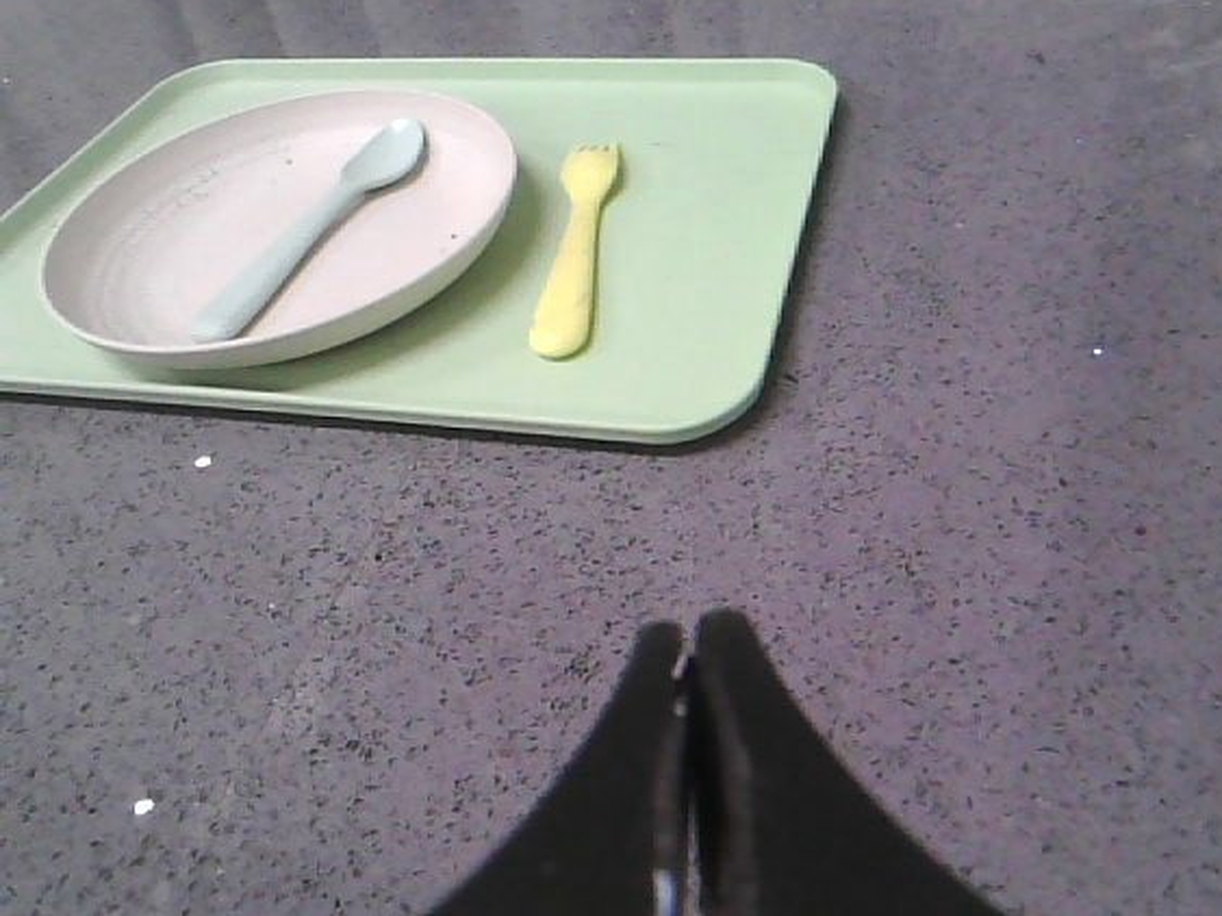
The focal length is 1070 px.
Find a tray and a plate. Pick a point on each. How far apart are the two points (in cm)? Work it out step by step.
Tray: at (721, 137), depth ≈ 50.5 cm
Plate: at (161, 235), depth ≈ 48.2 cm
Gap across the image ≈ 25.6 cm
Depth gap = 50.5 - 48.2 = 2.3 cm
Distance = sqrt(gap across the image^2 + depth gap^2) = sqrt(25.6^2 + 2.3^2) = 25.7 cm
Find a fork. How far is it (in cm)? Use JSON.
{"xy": [561, 322], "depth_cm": 40.7}
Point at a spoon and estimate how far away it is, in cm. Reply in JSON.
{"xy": [393, 150], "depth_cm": 50.1}
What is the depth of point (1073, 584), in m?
0.304
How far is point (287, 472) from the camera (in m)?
0.372
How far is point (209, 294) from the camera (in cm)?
44.9
